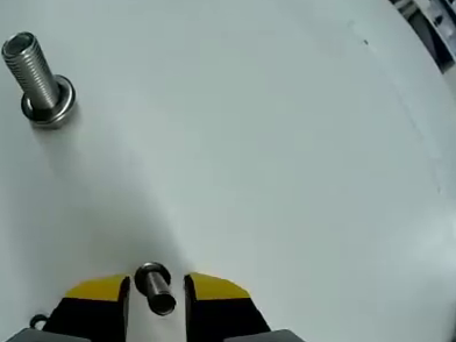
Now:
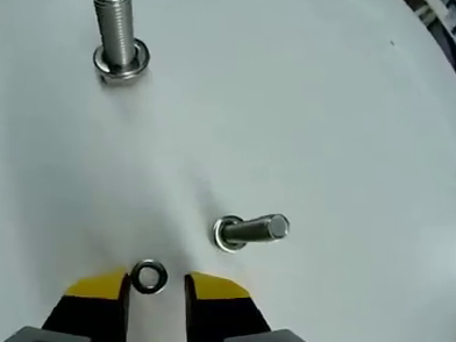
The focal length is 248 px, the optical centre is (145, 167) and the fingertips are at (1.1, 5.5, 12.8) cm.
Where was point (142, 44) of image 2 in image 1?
[67, 81]
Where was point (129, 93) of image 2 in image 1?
[60, 134]
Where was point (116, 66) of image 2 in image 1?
[44, 111]
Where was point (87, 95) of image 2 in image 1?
[24, 137]
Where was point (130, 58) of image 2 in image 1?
[56, 100]
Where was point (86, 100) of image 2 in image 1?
[21, 144]
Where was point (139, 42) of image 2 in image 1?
[64, 79]
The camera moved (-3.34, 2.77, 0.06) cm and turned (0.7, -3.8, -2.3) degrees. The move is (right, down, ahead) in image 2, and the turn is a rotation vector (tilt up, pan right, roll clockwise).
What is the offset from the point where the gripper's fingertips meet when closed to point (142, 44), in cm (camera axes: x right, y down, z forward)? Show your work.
Same point in image 1: (67, 81)
Lens distortion: too large to triangulate
Depth ~ 15.0 cm
Right of the camera ~ -0.2 cm
Down from the camera ~ -8.2 cm
From the fingertips = (right, down, depth) - fingertips = (-0.2, -8.2, 15.0) - (1.1, 5.5, 12.8) = (-1.3, -13.7, 2.2) cm
Between the fingers? no
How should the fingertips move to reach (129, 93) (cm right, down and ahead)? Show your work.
Same point in image 1: (60, 134)
Lens distortion: small
Without the rotation = (60, 134) rotated by (-0.7, 3.8, 2.3) degrees = (79, 135)
Parallax in x = 79 - 129 = -50 px
Pixels from centre = 79 - 145 = -66 px
Depth = (focal length * move right - pixels from centre * move ahead) / parallax = (248 * (-3.34) - (-66) * 0.06) / (-50) = (-828.32 - (-3.96)) / (-50) = -824.36 / (-50) = 16.5 cm
Right of the camera ~ -1.1 cm
Down from the camera ~ -5.1 cm
From the fingertips = (right, down, depth) - fingertips = (-1.1, -5.1, 16.5) - (1.1, 5.5, 12.8) = (-2.2, -10.6, 3.7) cm
Between the fingers? no
